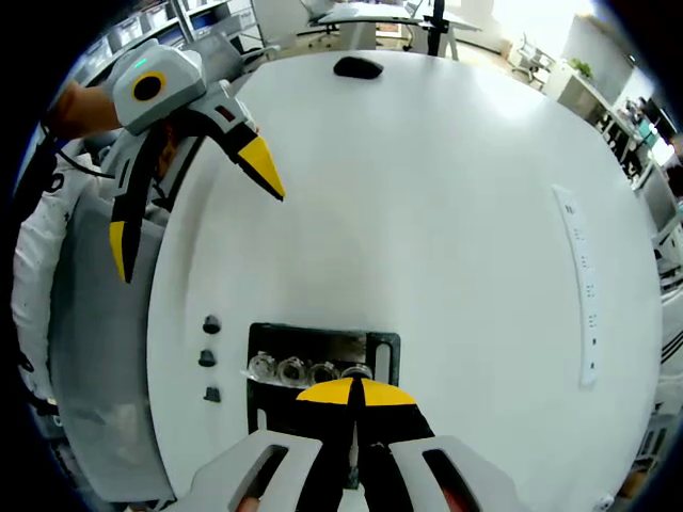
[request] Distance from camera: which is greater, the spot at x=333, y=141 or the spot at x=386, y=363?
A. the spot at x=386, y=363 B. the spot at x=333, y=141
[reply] B
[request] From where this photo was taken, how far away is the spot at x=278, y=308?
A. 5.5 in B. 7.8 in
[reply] B
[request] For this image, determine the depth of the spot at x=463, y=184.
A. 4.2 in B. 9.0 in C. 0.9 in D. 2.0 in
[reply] B
